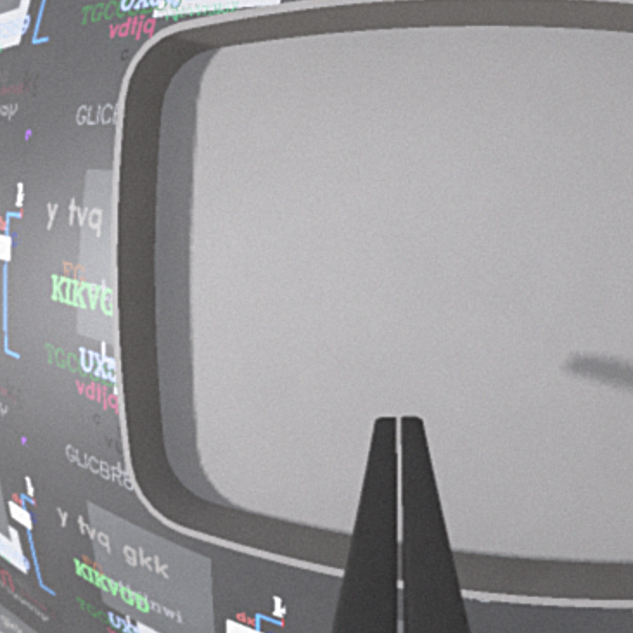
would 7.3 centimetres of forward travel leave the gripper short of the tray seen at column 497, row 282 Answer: nope
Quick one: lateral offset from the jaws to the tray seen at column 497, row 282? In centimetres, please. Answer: I'd say 3.6 centimetres right.
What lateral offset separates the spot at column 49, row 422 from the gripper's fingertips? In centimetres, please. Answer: From here, 20.6 centimetres left.
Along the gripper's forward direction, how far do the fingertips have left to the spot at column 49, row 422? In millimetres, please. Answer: 87 millimetres forward.
